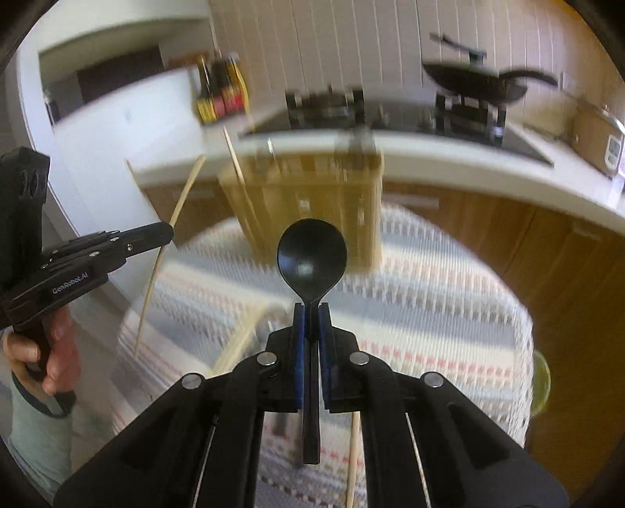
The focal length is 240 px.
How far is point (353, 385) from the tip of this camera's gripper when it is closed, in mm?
62

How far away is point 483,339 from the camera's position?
0.216 metres

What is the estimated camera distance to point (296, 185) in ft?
0.766

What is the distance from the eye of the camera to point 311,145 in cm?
37.8

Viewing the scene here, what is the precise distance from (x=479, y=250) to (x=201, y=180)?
0.645 m

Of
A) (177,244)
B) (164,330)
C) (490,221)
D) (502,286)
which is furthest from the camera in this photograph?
(177,244)

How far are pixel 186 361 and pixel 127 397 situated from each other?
0.126m

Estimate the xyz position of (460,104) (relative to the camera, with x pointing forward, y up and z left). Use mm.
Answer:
(459, 400, -400)

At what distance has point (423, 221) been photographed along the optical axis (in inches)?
14.19

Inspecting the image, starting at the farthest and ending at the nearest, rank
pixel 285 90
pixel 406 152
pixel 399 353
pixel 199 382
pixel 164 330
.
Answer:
pixel 285 90
pixel 406 152
pixel 164 330
pixel 399 353
pixel 199 382

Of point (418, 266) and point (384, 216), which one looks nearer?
point (418, 266)

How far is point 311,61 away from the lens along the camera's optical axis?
69.6 centimetres

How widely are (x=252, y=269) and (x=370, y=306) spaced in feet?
0.599

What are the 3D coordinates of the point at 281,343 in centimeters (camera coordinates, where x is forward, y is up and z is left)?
(8.9, -3.5, 1.1)

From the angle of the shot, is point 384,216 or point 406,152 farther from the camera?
point 384,216

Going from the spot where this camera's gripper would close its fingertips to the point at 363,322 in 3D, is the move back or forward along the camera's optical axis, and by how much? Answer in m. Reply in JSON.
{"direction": "forward", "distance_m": 0.140}

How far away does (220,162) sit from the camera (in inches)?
17.27

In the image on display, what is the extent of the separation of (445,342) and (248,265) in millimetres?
295

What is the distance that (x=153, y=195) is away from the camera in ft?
1.931

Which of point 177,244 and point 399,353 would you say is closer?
point 399,353

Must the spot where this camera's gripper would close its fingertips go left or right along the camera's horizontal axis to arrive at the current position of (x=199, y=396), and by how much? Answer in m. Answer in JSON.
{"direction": "left", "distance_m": 0.035}

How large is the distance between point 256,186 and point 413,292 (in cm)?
22.7

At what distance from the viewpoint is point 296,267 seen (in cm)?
13.0

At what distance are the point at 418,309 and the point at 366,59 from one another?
862 millimetres

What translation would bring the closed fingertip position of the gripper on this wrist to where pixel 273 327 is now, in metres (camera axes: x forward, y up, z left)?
(0.155, -0.054, 0.047)

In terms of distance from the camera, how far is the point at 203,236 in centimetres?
44.0

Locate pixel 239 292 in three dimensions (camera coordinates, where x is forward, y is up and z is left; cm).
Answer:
(33.1, -5.4, 10.2)
